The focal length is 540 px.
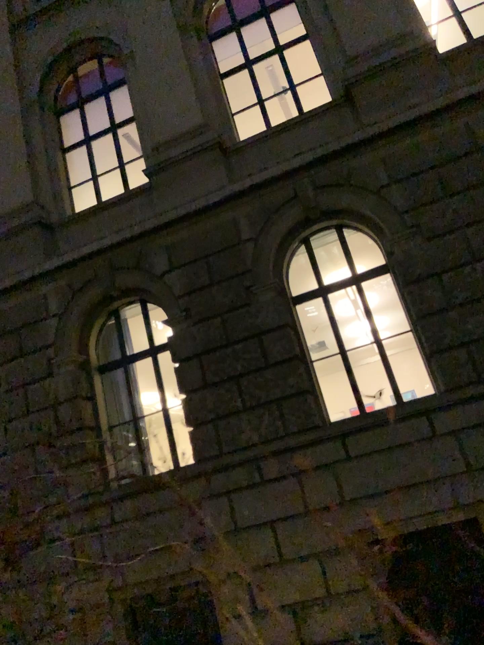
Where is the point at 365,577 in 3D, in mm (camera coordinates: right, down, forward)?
(223, 467, 965)

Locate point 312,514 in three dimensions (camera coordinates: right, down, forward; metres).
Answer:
(0.15, 0.42, 1.16)

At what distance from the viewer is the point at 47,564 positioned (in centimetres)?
139

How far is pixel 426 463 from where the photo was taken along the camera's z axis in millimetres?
1270

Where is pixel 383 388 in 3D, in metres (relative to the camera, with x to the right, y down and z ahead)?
(0.38, 0.19, 1.46)

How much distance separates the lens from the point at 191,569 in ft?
4.72

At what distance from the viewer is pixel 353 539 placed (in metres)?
0.97

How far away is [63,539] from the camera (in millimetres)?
1403

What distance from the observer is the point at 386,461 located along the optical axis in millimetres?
1160

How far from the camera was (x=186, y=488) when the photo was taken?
1.33 meters

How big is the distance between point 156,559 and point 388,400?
2.53 ft

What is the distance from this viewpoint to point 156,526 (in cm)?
143

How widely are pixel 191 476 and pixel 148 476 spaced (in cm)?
11

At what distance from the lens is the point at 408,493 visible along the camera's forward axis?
35.4 inches
